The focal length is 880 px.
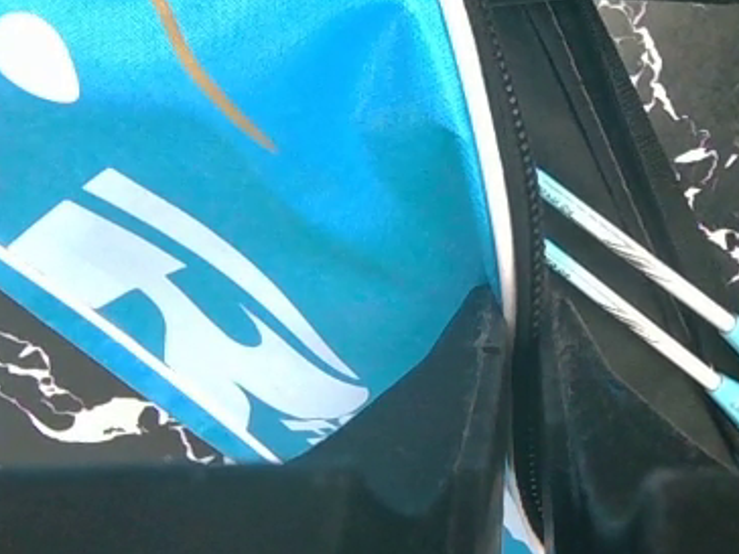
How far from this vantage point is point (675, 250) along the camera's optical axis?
32.2 cm

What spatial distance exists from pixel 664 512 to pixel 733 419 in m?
0.330

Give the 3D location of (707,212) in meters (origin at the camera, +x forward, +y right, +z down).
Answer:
(0.317, 0.128, -0.024)

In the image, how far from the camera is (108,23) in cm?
20.0

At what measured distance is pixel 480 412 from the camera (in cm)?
9.4

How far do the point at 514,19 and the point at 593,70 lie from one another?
3.4cm

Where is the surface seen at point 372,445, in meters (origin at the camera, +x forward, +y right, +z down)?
(0.087, 0.001, 0.016)

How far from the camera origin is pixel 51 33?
0.663ft

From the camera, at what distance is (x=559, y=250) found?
0.310 metres

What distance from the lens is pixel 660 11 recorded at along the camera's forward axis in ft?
0.931

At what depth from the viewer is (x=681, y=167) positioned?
0.308 meters

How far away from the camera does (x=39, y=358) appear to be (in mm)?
303

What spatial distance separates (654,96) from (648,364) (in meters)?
0.101

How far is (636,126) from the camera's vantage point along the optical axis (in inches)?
11.78

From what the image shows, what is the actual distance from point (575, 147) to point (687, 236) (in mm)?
61

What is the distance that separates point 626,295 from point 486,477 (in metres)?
0.241

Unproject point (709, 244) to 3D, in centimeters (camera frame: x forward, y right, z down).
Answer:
(32.3, 13.1, -1.2)
